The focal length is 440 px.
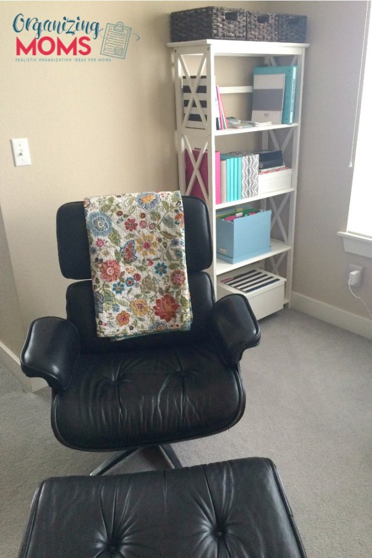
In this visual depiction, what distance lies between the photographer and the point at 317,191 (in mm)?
2531

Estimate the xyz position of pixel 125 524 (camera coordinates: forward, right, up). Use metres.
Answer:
(1.07, -0.15, -0.60)

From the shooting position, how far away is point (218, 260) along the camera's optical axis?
2.50 metres

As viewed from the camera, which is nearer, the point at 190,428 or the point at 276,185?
the point at 190,428

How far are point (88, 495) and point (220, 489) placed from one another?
343mm

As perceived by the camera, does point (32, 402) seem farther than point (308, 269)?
No

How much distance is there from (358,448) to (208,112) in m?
1.60

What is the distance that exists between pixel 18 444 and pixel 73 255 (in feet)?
2.79

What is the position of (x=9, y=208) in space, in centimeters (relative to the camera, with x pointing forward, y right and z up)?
(186, -75, 30)

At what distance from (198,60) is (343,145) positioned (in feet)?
2.89

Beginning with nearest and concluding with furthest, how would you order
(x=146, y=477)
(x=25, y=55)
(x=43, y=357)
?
(x=146, y=477)
(x=43, y=357)
(x=25, y=55)

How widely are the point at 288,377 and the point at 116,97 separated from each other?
1.58 meters

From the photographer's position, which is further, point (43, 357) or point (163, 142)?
point (163, 142)

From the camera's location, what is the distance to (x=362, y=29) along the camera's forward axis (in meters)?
2.10

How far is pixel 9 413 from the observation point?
6.65 ft

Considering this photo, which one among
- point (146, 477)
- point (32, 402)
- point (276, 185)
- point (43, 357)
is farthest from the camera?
point (276, 185)

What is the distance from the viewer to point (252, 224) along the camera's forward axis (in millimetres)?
2463

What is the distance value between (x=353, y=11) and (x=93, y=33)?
1.25 m

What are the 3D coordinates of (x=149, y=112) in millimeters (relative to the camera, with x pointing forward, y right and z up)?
(2176, -183, 825)

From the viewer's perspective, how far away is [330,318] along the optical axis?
2662 mm

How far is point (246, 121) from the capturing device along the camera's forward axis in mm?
2363

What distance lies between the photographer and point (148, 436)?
1409 millimetres

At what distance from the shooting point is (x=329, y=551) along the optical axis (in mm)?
1365
